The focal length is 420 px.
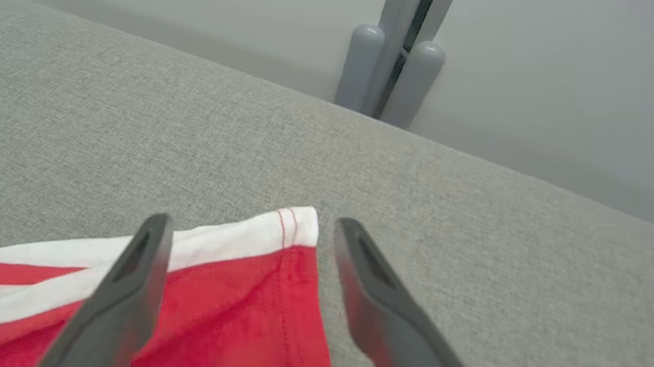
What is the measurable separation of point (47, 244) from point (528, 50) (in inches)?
19.12

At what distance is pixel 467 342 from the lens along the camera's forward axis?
19.6 centimetres

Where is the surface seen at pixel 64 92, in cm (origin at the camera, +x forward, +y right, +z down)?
(23.9, -16.5, -5.9)

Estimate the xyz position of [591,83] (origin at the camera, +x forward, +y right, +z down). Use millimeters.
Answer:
(484, 273, -105)

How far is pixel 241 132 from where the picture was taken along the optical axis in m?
0.25

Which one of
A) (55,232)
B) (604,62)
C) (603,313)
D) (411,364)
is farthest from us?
(604,62)

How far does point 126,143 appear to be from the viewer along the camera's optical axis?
223mm

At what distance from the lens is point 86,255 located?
0.572ft

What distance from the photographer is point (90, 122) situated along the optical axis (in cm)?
22.7

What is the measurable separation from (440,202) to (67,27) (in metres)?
0.28

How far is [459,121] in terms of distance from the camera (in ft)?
1.91

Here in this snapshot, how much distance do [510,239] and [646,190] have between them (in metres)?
0.43

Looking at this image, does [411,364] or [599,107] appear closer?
[411,364]

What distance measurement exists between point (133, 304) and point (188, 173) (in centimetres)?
15.4

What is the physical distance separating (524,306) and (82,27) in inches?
13.06

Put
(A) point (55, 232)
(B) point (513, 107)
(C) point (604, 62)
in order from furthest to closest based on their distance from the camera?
(B) point (513, 107), (C) point (604, 62), (A) point (55, 232)

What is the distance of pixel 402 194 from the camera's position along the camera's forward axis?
242 mm

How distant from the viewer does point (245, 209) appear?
0.21 metres

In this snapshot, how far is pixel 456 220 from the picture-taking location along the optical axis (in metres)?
0.24

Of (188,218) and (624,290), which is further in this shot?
(624,290)

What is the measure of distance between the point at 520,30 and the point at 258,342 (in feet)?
1.43

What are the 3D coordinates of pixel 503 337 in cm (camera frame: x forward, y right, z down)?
(20.1, 8.0, 7.1)

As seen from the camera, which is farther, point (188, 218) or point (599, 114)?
point (599, 114)
